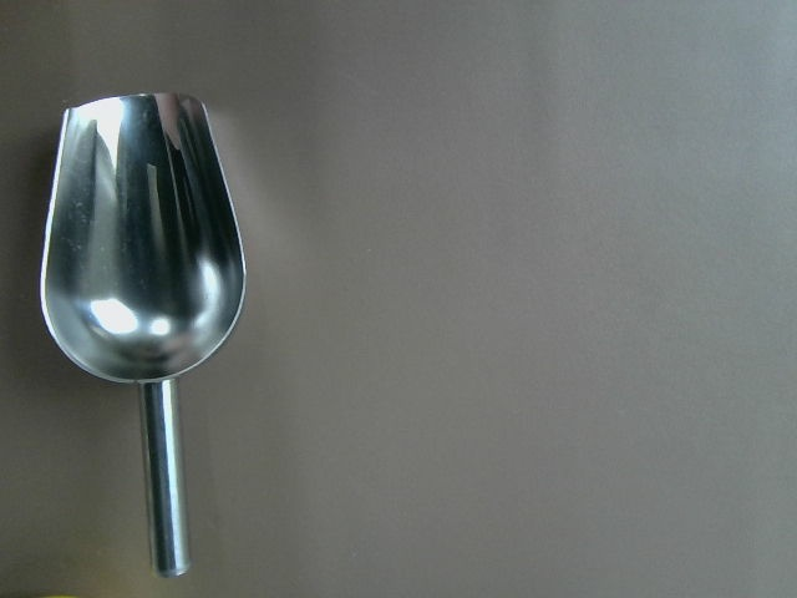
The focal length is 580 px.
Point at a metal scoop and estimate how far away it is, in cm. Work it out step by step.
Pixel: (142, 264)
Edge pixels: (46, 322), (223, 340)
Apparent span = sqrt((223 - 46)**2 + (340 - 322)**2) = 178 px
Real span ~ 8.4 cm
Distance from the camera = focal length * real span / apparent span = 580 * 8.4 / 178 = 27.4 cm
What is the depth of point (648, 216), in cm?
32.6
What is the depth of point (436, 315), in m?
0.327
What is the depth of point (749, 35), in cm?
31.6
